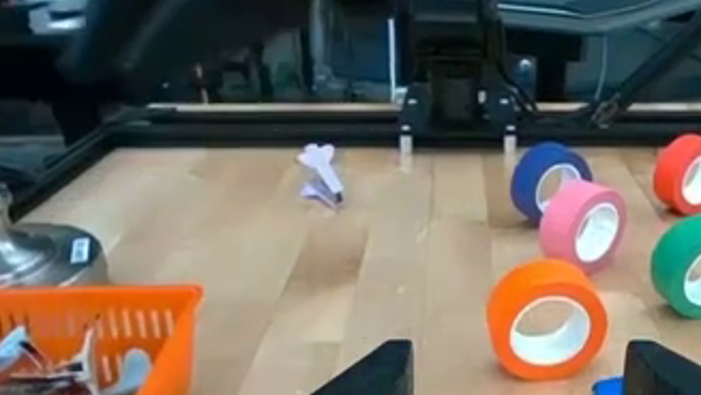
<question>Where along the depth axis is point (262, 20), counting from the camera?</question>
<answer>11.7 inches</answer>
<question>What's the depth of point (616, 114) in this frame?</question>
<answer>29.1 inches</answer>
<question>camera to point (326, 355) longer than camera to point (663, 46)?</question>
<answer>no</answer>
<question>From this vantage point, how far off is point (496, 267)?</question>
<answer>19.4 inches</answer>
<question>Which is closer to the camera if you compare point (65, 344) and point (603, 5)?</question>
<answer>point (65, 344)</answer>
